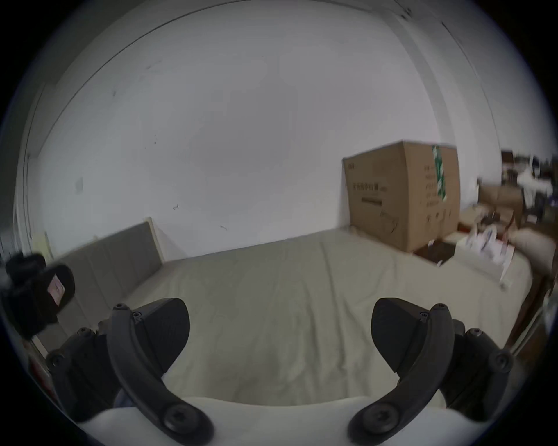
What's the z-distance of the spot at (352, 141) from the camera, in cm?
105.1 cm
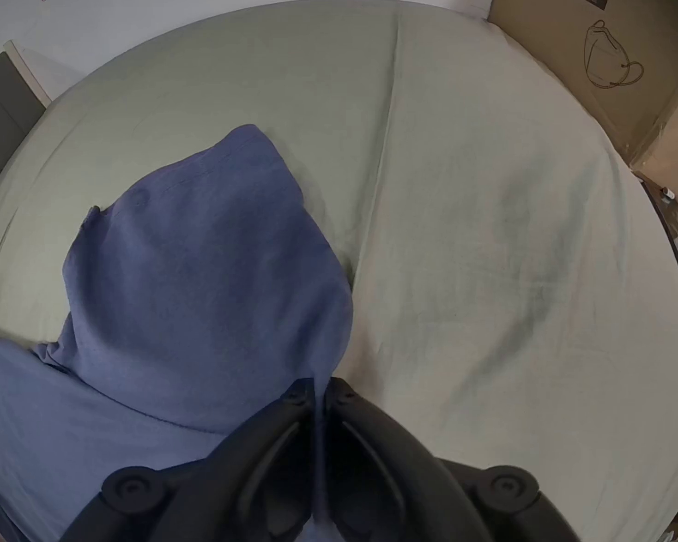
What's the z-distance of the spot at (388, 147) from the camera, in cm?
17.1 cm
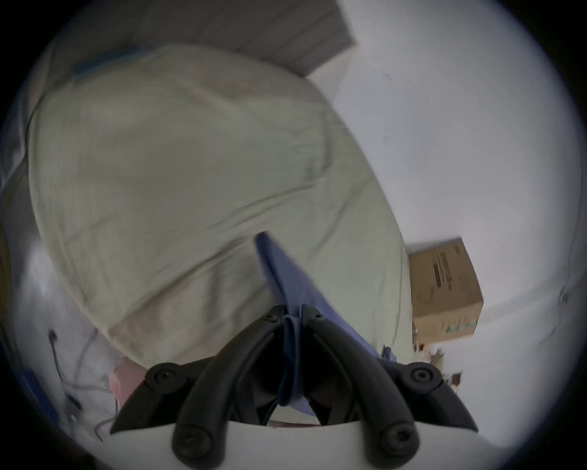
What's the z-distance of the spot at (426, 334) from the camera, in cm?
87.8 cm
